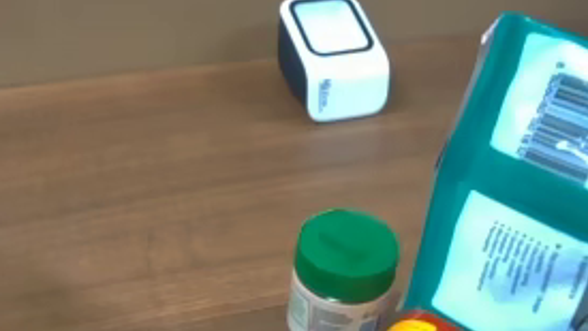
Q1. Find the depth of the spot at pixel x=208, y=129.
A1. It's roughly 71 centimeters from the lens.

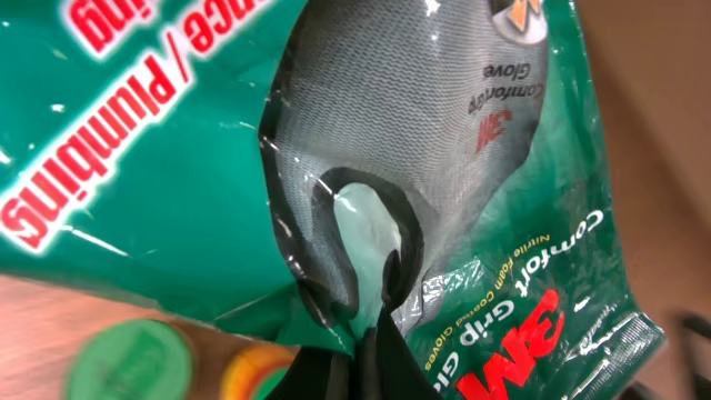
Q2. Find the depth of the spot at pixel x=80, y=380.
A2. It's roughly 21 centimeters from the lens.

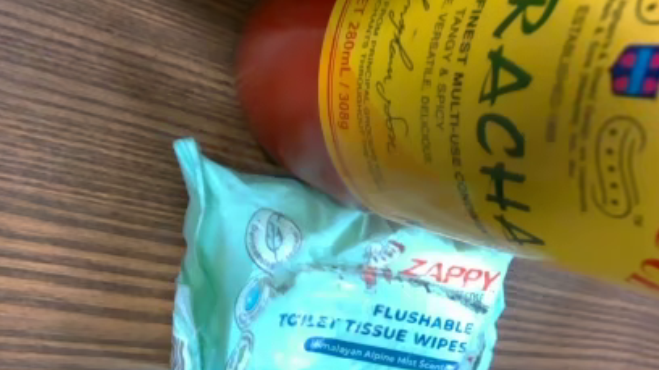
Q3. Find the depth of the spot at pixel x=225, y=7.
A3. It's roughly 13 centimeters from the lens.

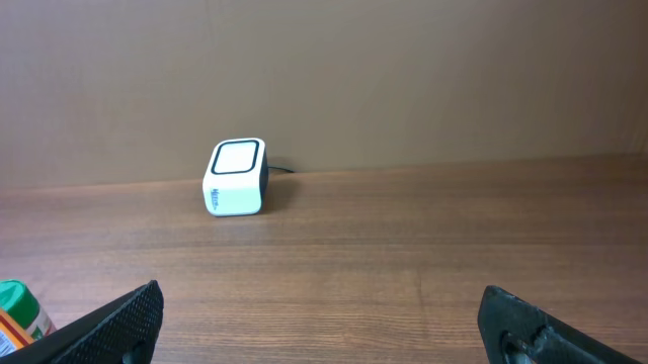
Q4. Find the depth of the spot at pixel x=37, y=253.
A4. It's roughly 48 centimeters from the lens.

